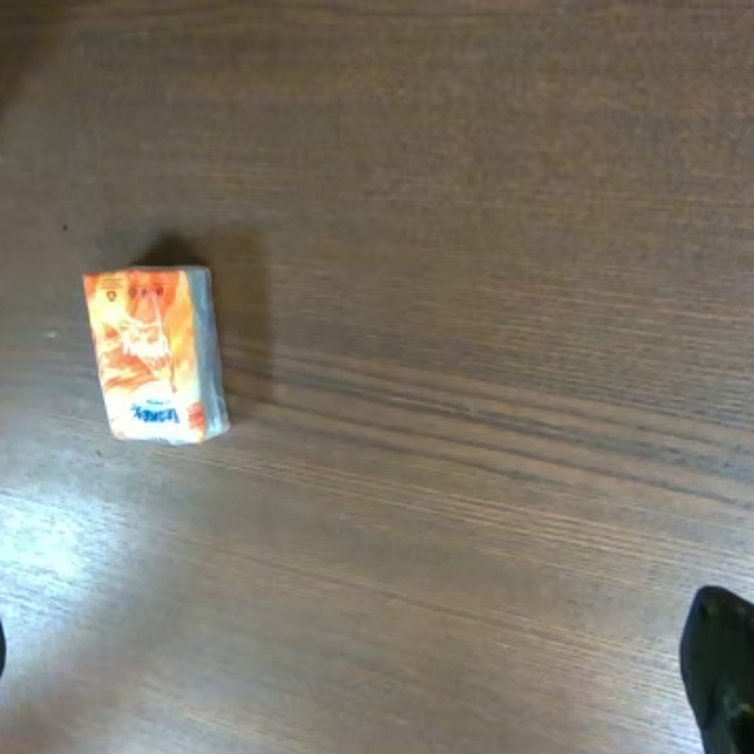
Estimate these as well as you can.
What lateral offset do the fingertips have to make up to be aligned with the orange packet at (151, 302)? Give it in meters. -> Roughly 0.077 m left.
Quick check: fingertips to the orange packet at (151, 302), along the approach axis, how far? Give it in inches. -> Approximately 7.8 in.
